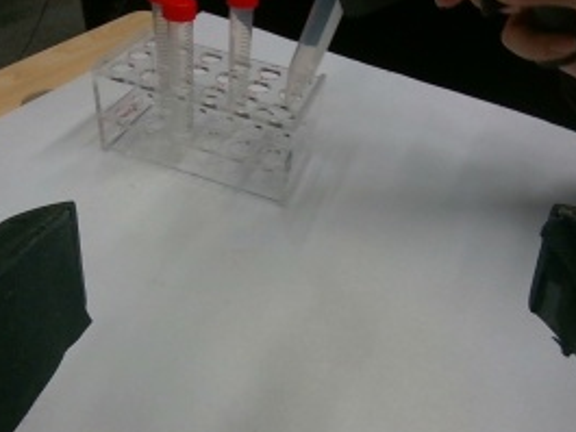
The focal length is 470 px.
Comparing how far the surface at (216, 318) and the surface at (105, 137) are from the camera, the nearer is the surface at (216, 318).
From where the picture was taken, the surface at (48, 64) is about 492 mm away.
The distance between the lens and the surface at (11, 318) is 66 mm.
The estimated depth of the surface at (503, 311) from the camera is 309 mm.
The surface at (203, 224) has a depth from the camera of 329 mm.
